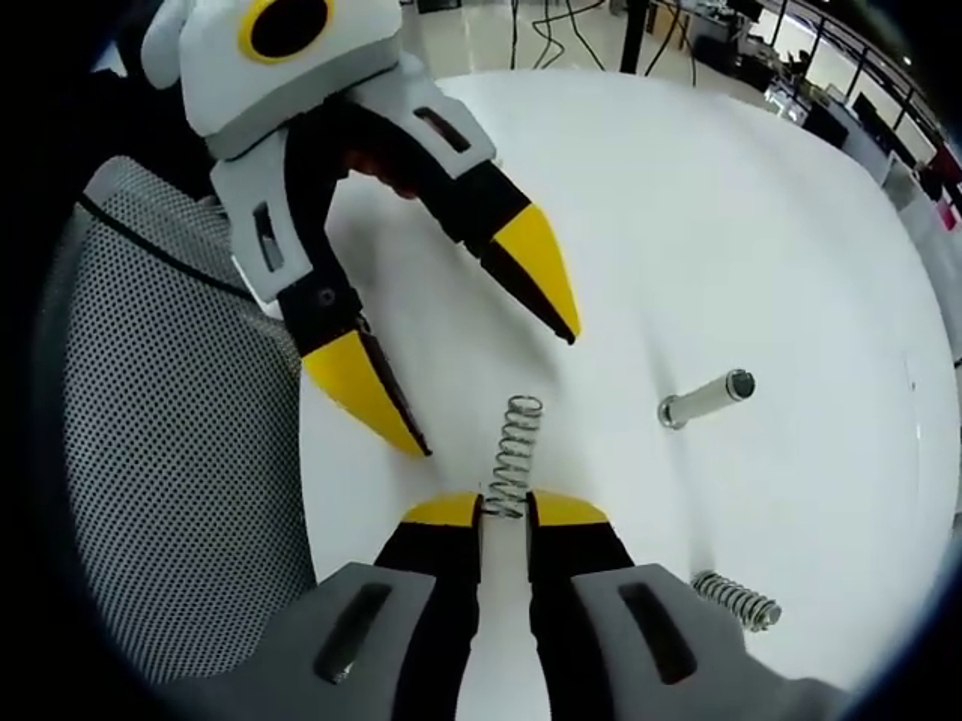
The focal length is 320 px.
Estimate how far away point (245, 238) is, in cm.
7.5
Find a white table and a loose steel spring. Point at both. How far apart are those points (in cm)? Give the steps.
White table: at (723, 211), depth ≈ 17.9 cm
Loose steel spring: at (516, 440), depth ≈ 13.8 cm
Gap in the image plane ≈ 22.5 cm
Depth gap = 17.9 - 13.8 = 4.1 cm
Straight-line distance = √(gap in the image plane² + depth gap²) = √(22.5² + 4.1²) = 22.9 cm
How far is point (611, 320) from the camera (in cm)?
15.5
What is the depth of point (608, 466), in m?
0.131
